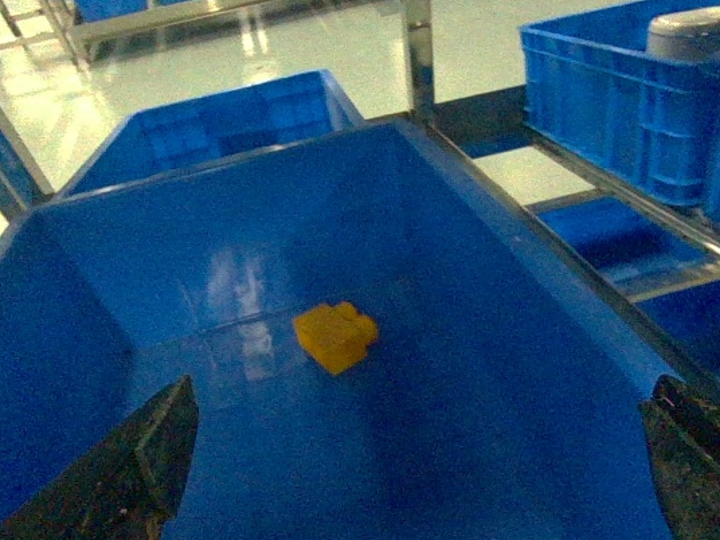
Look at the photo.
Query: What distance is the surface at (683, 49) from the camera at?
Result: It's about 75.7 centimeters away.
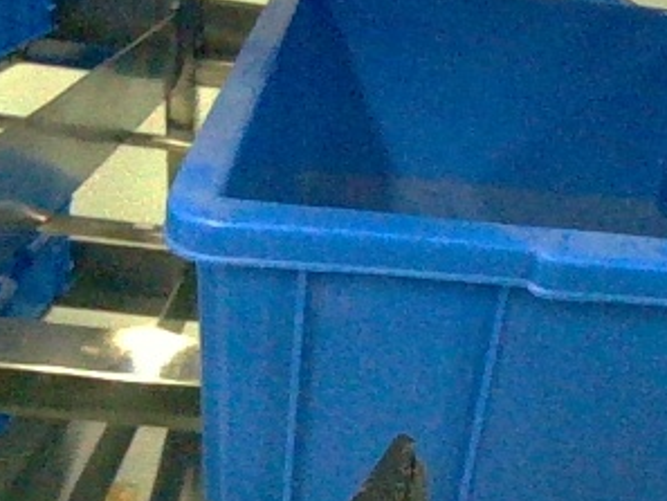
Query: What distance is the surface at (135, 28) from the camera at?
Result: It's about 115.7 centimeters away.
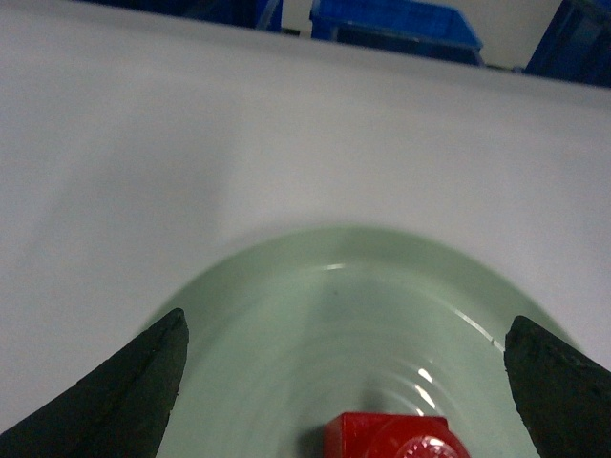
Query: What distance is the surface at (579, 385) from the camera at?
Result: It's about 7.6 centimeters away.
